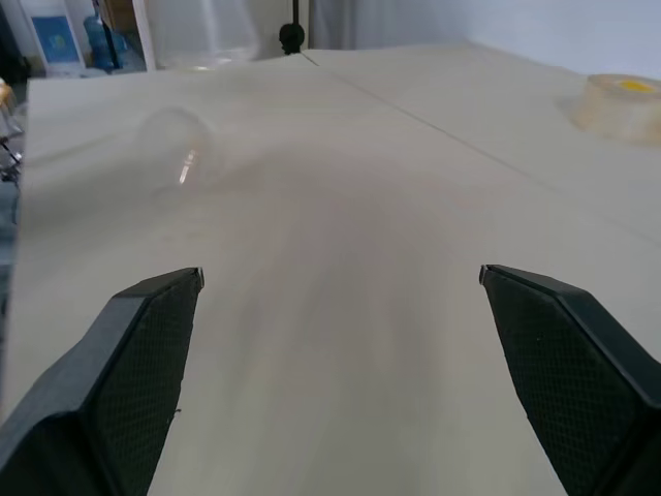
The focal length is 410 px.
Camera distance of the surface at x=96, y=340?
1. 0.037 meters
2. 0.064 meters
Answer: 2
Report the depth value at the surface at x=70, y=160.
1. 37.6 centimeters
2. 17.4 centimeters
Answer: 1
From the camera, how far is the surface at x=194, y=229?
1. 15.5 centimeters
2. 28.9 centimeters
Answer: 2
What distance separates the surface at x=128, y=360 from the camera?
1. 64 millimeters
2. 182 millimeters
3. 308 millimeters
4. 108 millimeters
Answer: 1
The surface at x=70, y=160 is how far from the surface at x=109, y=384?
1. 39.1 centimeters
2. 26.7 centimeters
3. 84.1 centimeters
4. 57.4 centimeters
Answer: 1
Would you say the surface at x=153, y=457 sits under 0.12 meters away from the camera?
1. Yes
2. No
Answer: 1
